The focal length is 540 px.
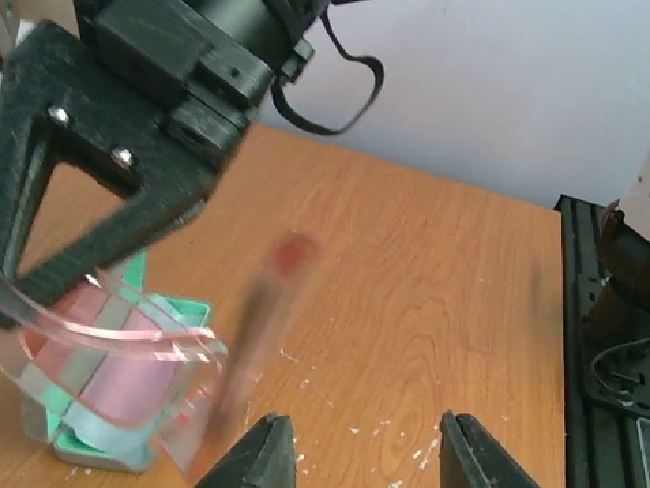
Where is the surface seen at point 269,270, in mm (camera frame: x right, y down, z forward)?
(-58, 28, 564)

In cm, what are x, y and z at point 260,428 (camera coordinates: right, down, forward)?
(-1.0, 3.0, 8.6)

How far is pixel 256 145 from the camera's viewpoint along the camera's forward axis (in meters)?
0.797

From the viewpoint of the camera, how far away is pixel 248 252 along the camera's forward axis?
58.4 centimetres

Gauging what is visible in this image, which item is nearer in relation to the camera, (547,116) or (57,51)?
(57,51)

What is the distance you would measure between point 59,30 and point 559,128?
72.8 centimetres

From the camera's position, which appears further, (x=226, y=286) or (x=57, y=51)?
(x=226, y=286)

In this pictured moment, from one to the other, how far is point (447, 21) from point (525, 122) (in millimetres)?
181

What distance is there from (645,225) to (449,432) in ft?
1.397

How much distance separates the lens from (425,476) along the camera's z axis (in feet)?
1.279

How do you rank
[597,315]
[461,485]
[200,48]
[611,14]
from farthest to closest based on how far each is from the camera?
[611,14], [597,315], [200,48], [461,485]

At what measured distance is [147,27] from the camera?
0.488ft

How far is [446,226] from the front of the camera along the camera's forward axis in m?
0.681

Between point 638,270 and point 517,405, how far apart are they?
6.21 inches

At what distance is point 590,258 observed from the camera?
0.659 metres

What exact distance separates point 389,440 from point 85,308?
30.2 cm

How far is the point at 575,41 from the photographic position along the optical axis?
688mm

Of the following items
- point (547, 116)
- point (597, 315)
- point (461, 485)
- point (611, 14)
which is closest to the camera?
point (461, 485)

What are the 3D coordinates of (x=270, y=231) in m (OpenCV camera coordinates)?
(-0.062, -0.015, 0.623)

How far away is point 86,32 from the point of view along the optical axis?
0.528ft

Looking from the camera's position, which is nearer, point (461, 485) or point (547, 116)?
point (461, 485)

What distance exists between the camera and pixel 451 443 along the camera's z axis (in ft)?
0.265

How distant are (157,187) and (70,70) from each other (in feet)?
0.136
